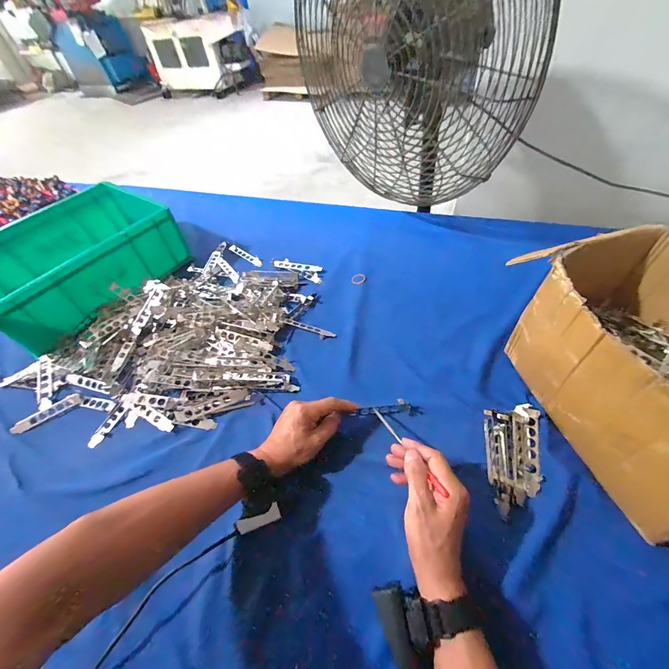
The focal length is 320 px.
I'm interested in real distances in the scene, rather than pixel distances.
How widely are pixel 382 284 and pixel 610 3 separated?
92.0 centimetres

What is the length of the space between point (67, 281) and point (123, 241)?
13.7 cm

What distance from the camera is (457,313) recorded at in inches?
24.94

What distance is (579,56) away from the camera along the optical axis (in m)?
0.89

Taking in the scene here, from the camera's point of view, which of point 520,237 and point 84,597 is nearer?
point 84,597

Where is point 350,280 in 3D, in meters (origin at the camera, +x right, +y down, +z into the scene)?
(0.037, -0.123, 0.728)

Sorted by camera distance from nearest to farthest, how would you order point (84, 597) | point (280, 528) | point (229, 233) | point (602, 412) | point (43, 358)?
point (84, 597)
point (602, 412)
point (280, 528)
point (43, 358)
point (229, 233)

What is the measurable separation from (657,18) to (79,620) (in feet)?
4.87

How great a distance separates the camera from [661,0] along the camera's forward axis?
0.75 meters

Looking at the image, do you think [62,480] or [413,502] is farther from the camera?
[62,480]

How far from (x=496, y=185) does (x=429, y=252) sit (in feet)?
2.08

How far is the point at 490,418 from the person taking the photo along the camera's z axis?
0.47 meters

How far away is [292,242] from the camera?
92.2 centimetres

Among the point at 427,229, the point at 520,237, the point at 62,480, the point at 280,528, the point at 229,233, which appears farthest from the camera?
the point at 229,233

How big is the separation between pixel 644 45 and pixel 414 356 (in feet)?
3.33

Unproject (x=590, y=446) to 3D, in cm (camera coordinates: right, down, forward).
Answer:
(32.2, 14.1, 40.3)

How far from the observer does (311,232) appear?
89.6cm

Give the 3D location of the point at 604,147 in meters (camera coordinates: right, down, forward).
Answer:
(0.814, -0.564, 0.968)

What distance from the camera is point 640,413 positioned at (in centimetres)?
32.3

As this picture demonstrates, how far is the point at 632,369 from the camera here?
31.4 cm

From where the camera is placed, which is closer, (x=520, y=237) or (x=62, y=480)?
(x=62, y=480)

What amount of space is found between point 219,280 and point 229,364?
0.30 m

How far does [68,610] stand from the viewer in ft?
0.85
